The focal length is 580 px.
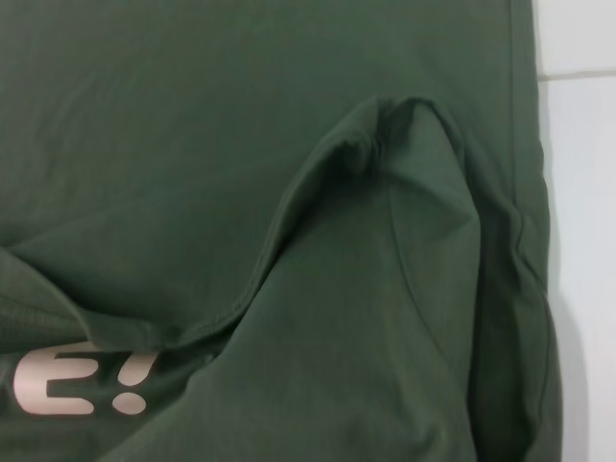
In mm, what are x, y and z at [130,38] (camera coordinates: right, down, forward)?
(-126, -133, 404)

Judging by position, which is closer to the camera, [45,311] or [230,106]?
[45,311]

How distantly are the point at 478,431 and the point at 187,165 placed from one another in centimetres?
20.3

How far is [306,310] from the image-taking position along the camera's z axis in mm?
252

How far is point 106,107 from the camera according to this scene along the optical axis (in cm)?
37.1

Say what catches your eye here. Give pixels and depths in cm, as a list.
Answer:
- lettering (33, 383): 27.1 cm
- shirt (242, 145): 32.0 cm

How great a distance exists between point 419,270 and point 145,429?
0.437 feet

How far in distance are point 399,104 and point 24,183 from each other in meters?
0.229

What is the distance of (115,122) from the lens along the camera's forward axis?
1.183ft

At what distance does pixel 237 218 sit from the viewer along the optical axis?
0.966 ft

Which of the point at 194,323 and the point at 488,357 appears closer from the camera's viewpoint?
the point at 488,357

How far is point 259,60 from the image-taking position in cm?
35.4

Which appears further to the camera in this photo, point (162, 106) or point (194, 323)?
point (162, 106)

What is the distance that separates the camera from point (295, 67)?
1.121 ft

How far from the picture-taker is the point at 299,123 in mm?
317

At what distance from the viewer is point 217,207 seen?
0.990ft

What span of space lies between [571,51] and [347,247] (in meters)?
0.150

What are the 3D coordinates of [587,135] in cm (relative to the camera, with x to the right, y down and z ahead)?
(12.2, -4.4, 26.3)
